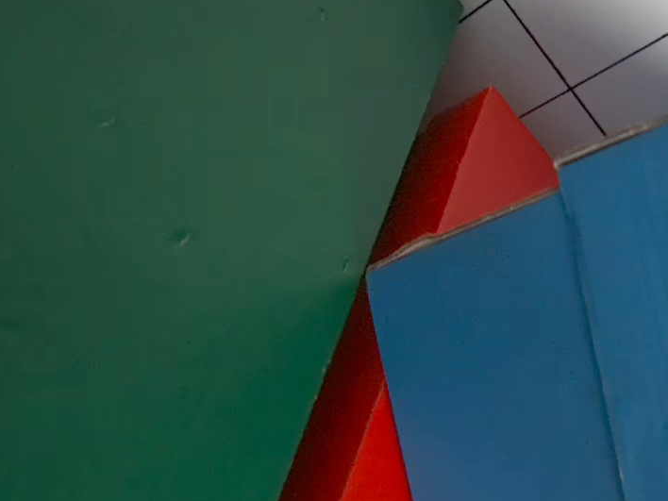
Can you measure the spot at column 581, row 169 to the spot at column 634, row 348?
Options: 7.6 centimeters | 4.3 centimeters
-> 4.3 centimeters
is the spot at column 275, row 407 closer than 30 centimeters to the camera
Options: No | Yes
-> Yes
What's the 3D distance the spot at column 273, row 478 to the spot at column 324, row 208?
Options: 13.5 centimeters | 8.3 centimeters | 5.1 centimeters | 3.1 centimeters
-> 8.3 centimeters
What distance is there between the spot at column 161, row 386 and the spot at column 275, row 407?
Options: 30.0 centimeters | 14.3 centimeters | 3.2 centimeters | 6.8 centimeters
-> 3.2 centimeters
